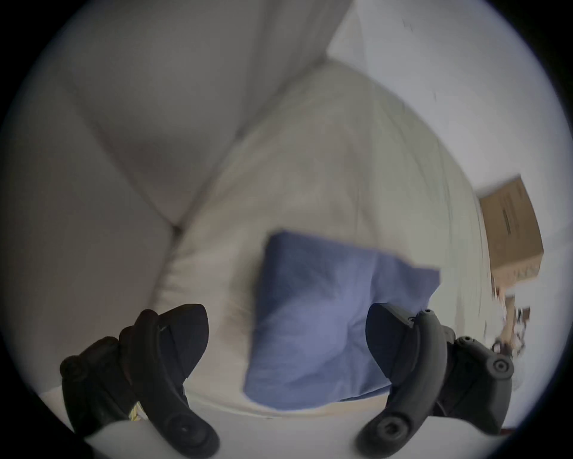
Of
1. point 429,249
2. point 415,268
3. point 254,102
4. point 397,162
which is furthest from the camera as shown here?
point 397,162

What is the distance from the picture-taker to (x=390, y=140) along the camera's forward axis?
1.169ft

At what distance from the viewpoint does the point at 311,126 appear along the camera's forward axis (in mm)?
276

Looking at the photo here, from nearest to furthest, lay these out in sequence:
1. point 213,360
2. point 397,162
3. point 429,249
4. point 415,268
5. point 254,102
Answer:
1. point 213,360
2. point 254,102
3. point 415,268
4. point 429,249
5. point 397,162

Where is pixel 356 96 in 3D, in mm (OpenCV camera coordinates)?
(218, -417, 392)

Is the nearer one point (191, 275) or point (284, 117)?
point (191, 275)

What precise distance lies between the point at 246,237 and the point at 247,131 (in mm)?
169

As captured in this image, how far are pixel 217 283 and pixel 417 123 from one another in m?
0.97

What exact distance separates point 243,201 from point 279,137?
5.20 inches

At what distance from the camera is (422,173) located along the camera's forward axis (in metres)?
0.36

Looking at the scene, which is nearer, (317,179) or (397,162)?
(317,179)

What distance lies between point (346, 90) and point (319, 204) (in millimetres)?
455

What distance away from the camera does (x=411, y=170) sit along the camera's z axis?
34.5 cm

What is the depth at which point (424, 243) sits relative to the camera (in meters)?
0.28

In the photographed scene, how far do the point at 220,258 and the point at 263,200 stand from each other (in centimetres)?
8.6

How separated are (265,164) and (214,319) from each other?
0.20 meters

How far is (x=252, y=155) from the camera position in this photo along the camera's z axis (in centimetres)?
22.1

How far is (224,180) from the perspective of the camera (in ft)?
0.62

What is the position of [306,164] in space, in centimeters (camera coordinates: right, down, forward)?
(2.9, -9.9, 24.2)

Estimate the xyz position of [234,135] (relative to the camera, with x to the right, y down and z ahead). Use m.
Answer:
(-0.072, -0.130, 0.203)

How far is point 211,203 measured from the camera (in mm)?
174

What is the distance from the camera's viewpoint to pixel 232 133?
0.20 metres

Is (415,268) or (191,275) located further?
(415,268)
